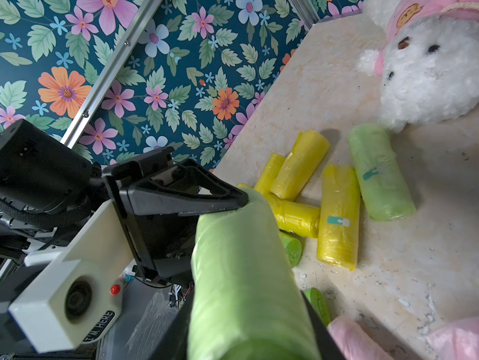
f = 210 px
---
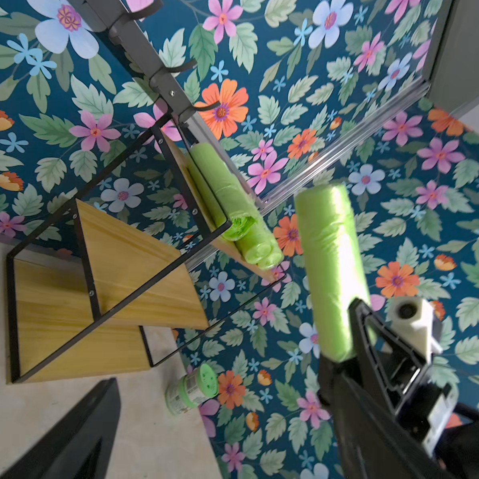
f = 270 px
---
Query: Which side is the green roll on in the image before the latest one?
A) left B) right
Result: B)
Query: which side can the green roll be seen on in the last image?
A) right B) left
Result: A)
